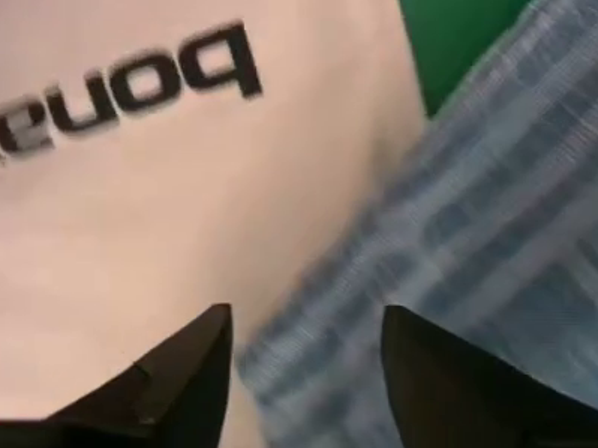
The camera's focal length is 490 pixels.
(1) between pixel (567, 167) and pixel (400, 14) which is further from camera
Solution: As for pixel (567, 167) and pixel (400, 14), the farther away is pixel (400, 14).
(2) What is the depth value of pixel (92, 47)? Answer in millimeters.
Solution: The picture puts pixel (92, 47) at a depth of 183 millimeters.
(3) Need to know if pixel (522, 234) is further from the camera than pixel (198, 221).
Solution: No
